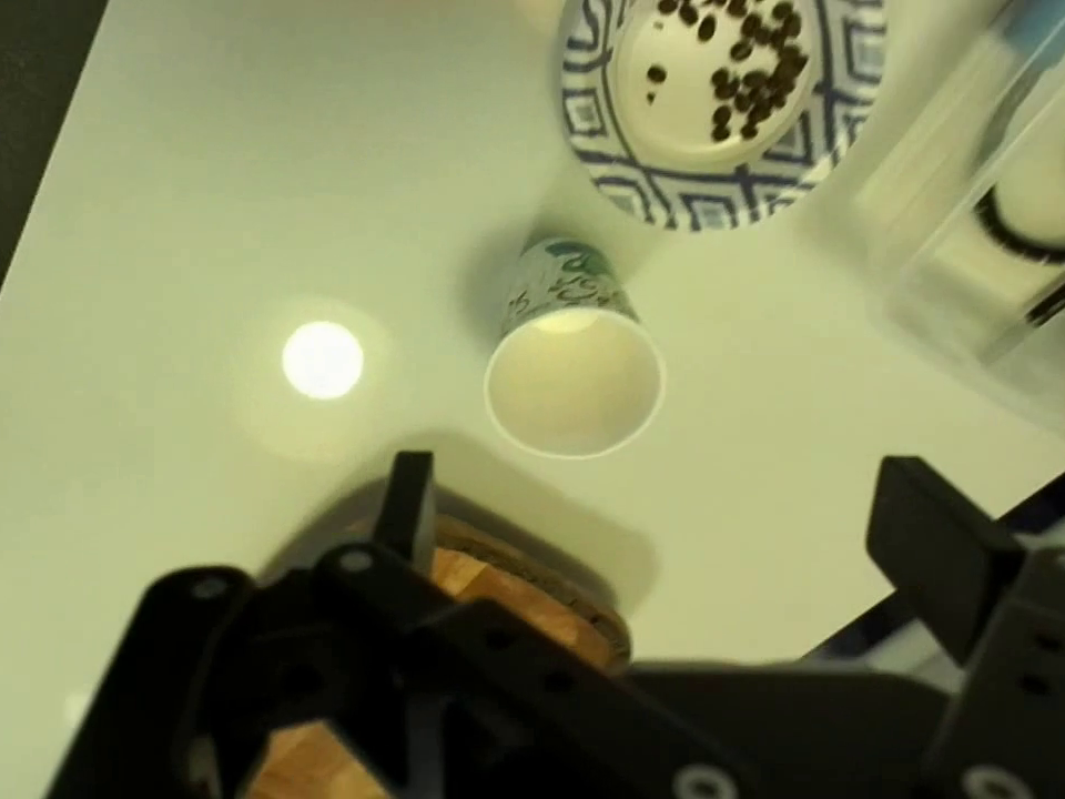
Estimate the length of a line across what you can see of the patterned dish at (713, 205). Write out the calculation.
Actual size: about 14.7 cm
Edge pixels: (561, 115), (866, 115)
Size in pixels = 866 - 561 = 305 px
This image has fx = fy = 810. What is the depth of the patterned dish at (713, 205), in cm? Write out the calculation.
Depth = focal length * actual size / size in pixels = 810 * 14.7 / 305 = 39.0 cm
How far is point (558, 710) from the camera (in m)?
0.080
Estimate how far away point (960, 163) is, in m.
0.442
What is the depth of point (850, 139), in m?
0.399
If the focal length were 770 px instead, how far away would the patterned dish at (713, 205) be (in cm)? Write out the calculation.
Depth = focal length * actual size / size in pixels = 770 * 14.7 / 305 = 37.1 cm
